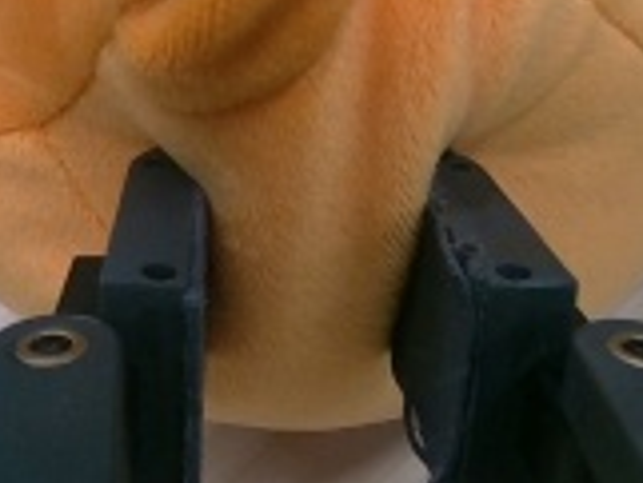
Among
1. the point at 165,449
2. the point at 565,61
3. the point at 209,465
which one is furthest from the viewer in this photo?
the point at 209,465

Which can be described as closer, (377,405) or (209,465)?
(377,405)

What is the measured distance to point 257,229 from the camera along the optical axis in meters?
0.093

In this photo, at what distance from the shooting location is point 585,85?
10.5 cm

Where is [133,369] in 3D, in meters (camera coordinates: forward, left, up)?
(0.076, 0.017, -0.011)

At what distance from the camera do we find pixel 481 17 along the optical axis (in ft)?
0.337

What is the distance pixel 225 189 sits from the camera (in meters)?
0.092

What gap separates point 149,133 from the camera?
0.095 meters

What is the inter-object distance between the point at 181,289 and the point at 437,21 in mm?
50

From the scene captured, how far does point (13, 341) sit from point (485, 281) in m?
0.041

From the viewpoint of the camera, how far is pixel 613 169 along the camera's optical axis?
0.390 feet

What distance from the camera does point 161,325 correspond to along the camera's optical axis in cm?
7.6

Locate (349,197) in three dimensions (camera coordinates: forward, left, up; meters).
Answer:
(0.092, -0.003, 0.005)

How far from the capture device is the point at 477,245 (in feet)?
0.276

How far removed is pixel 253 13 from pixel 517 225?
38mm

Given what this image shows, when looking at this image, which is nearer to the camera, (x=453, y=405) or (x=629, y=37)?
(x=453, y=405)

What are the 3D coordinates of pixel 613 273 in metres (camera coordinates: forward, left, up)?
(0.136, -0.043, -0.004)

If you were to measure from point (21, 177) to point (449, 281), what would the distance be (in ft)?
0.177

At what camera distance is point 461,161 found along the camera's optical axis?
0.333ft

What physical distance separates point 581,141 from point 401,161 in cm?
3.2

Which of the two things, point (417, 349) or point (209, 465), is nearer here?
point (417, 349)

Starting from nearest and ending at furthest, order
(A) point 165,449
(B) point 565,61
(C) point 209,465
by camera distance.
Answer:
(A) point 165,449 < (B) point 565,61 < (C) point 209,465
